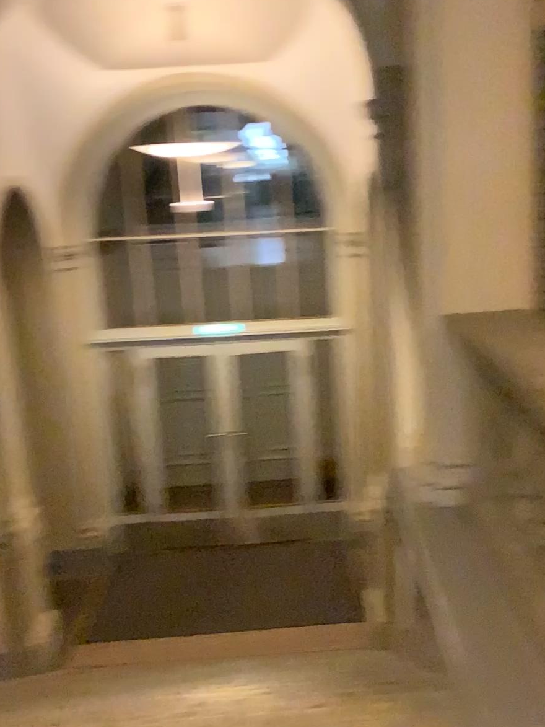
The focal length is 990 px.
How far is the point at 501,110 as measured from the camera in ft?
13.8

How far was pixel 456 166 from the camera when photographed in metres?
4.26

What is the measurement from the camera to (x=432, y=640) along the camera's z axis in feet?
11.2

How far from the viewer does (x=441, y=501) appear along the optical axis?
4263 mm

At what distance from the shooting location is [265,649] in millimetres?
4534

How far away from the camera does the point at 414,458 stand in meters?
4.59

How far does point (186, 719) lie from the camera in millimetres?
2794

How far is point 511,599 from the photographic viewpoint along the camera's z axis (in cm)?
304

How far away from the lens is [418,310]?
442 cm
